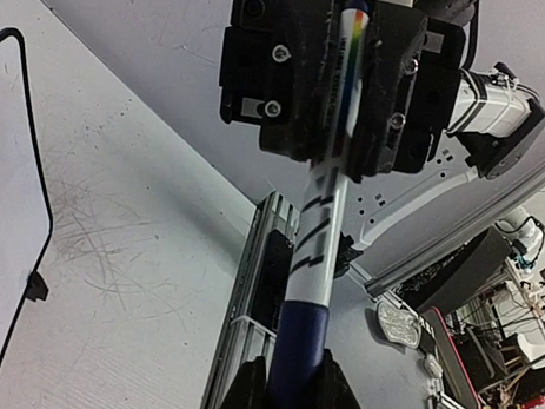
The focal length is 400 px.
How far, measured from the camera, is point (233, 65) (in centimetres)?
16.3

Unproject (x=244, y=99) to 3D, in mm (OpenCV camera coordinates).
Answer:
(-13, -46, 171)

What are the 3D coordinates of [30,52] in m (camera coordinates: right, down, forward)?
(-0.361, -0.214, 0.488)

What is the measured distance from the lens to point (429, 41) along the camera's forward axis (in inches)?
5.95

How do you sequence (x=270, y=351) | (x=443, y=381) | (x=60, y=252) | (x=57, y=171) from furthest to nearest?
(x=443, y=381) > (x=270, y=351) > (x=57, y=171) > (x=60, y=252)

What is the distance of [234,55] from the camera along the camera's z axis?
161mm

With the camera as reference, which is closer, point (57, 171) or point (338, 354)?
point (57, 171)

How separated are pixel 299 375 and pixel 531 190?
74.9 cm

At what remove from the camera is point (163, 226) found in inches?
20.64

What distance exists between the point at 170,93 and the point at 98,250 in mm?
350

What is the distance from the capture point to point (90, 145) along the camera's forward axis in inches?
19.68

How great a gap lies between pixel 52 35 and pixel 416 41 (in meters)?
0.626

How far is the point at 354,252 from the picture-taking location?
0.521 meters

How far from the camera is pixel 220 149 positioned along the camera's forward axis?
703 millimetres

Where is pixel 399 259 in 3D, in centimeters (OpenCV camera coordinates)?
(26.5, 11.9, 80.8)

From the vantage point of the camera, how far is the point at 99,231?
1.440ft

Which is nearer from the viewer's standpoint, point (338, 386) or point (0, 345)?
point (338, 386)

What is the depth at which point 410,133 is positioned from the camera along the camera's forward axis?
158mm

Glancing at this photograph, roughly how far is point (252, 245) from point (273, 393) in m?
0.564

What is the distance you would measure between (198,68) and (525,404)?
15.331 ft

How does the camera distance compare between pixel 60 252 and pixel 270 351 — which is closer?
pixel 60 252

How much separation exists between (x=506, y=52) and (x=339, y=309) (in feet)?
1.769

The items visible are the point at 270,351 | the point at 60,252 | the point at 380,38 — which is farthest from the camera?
the point at 270,351
